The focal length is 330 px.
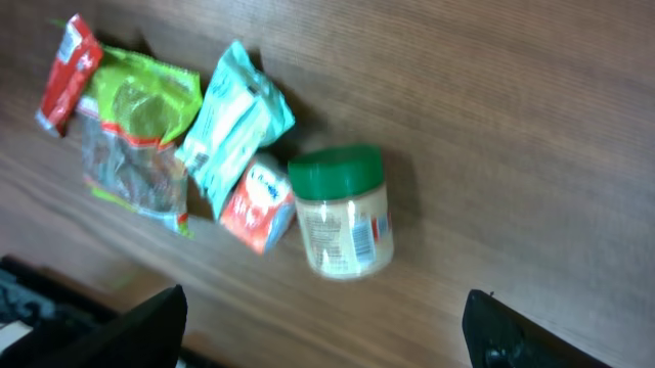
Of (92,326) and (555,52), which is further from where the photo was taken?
(92,326)

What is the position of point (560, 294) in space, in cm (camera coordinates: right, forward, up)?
(18.6, 25.9, -8.8)

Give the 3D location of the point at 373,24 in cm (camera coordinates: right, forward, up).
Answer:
(3.5, 23.5, 11.3)

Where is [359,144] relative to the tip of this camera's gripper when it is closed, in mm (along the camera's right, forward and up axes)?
(28, 165, 65)

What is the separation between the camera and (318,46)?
24.9cm

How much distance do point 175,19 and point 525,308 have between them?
374 mm

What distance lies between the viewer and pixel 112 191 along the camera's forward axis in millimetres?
309

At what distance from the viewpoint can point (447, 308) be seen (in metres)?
0.289

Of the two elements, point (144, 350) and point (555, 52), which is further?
point (555, 52)

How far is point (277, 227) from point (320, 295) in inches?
3.55

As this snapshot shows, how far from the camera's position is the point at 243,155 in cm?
24.7

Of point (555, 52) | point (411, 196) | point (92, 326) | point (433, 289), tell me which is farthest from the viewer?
point (92, 326)

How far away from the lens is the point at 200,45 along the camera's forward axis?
27.4 centimetres

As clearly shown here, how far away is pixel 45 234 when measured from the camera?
0.403m

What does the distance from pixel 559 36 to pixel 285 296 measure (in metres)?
0.308

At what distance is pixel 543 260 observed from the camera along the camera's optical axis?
9.99 inches

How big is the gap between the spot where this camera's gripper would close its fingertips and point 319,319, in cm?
25.7

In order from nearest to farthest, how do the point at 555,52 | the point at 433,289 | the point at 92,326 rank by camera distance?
the point at 555,52 → the point at 433,289 → the point at 92,326

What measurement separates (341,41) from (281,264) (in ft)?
0.676

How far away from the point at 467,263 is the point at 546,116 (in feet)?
0.412

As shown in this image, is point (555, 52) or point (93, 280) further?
point (93, 280)

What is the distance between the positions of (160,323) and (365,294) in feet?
0.819

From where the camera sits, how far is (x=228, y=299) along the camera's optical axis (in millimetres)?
355

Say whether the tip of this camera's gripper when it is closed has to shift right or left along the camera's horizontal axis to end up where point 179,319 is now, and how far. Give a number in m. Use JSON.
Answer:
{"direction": "left", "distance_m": 0.040}

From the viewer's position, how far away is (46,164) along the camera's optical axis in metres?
0.364

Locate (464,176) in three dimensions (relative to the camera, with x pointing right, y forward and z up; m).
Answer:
(0.106, 0.250, 0.005)

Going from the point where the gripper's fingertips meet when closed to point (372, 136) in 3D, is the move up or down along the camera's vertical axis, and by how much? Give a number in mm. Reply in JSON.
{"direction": "up", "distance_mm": 71}
